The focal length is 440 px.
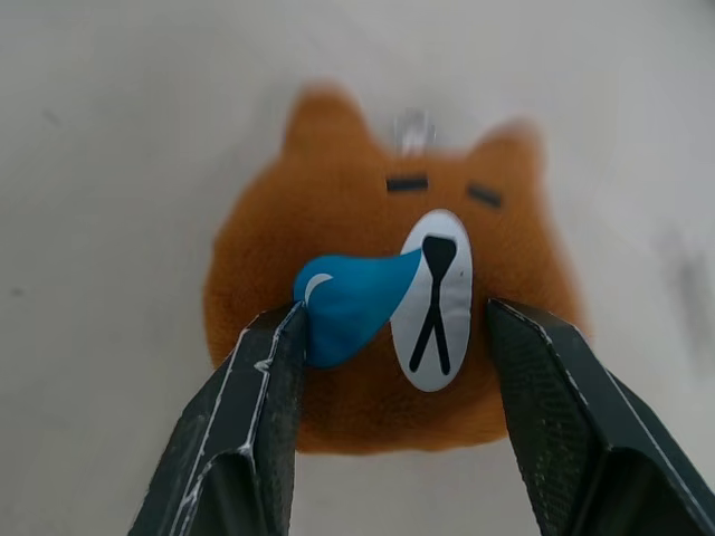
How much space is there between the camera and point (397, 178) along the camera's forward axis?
0.108m

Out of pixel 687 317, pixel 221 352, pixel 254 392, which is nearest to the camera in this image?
pixel 254 392

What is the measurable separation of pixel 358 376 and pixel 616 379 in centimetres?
5.0

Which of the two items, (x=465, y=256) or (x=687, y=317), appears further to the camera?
(x=687, y=317)

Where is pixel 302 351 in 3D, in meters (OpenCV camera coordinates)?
(-0.010, 0.018, 0.093)

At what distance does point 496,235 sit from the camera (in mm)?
106

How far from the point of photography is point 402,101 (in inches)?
6.46

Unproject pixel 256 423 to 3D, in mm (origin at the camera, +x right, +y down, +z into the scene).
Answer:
(-13, 22, 61)

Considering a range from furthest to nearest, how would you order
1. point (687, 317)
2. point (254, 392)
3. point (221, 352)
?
point (687, 317) > point (221, 352) > point (254, 392)

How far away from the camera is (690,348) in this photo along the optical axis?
165 millimetres

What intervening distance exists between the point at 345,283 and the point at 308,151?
0.035m

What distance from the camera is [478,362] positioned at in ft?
0.329

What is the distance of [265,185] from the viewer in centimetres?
10.6

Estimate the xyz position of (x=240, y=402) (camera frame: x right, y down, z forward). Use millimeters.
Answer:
(-16, 20, 64)

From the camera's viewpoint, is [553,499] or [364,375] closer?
[553,499]

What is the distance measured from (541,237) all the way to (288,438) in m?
0.077

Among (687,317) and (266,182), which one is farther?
(687,317)

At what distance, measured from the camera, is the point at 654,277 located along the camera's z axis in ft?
0.564

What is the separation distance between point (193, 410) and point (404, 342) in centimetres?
4.8

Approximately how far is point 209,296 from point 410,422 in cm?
5.3

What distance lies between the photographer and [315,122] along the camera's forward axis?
113 mm

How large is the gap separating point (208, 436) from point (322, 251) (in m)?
0.051

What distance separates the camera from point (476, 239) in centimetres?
10.5
